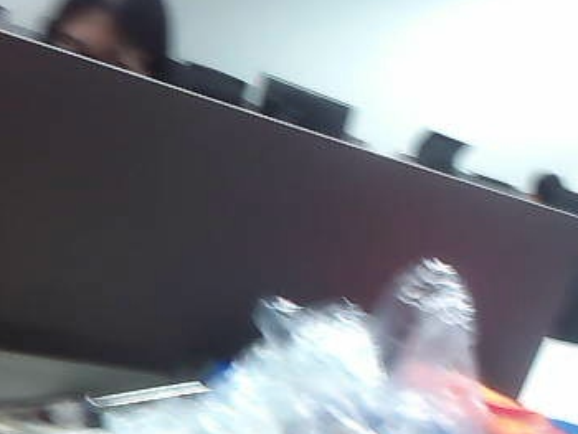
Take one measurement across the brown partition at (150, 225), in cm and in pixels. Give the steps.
Actual size: about 29.4 cm
Opposite edges: (106, 364), (192, 95)
Apparent size = sqrt((192 - 106)^2 + (364 - 95)^2) = 282 px
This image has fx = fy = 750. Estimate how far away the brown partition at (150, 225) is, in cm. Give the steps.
Depth = focal length * actual size / apparent size = 750 * 29.4 / 282 = 78.2 cm
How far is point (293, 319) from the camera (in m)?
0.69
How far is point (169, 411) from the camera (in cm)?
59.9
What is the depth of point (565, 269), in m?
0.99
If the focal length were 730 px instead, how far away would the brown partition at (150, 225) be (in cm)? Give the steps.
Depth = focal length * actual size / apparent size = 730 * 29.4 / 282 = 76.1 cm
